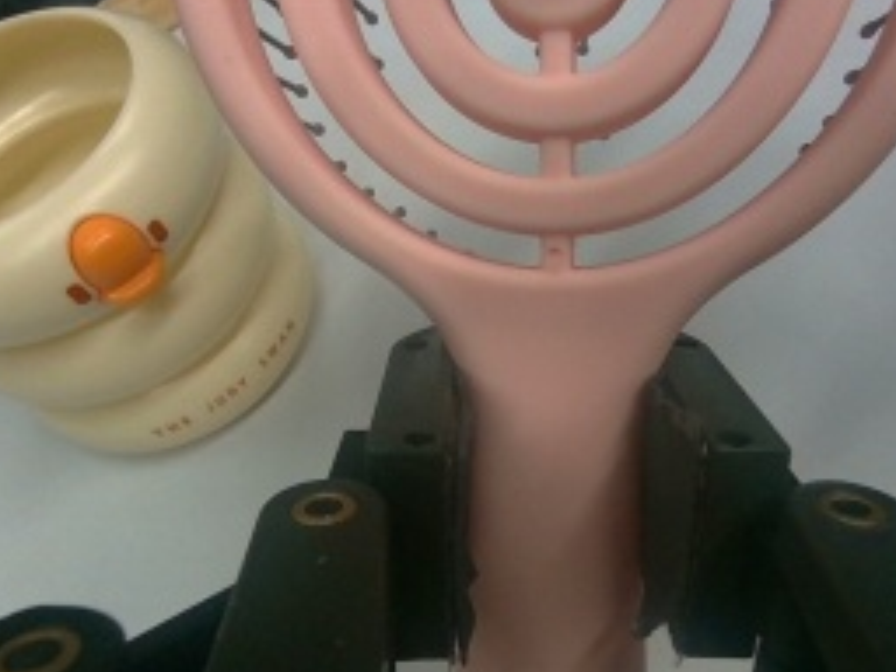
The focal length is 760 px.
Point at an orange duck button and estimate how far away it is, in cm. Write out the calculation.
Location: (113, 250)
Endpoints: (113, 302), (120, 218)
Apparent span = √((120 - 113)² + (302 - 218)²) = 84 px
Actual span ≈ 2.0 cm
Depth = focal length × actual span / apparent span = 760 × 2.0 / 84 = 18.1 cm
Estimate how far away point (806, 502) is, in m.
0.072
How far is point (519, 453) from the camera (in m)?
0.088
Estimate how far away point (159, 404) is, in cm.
21.9
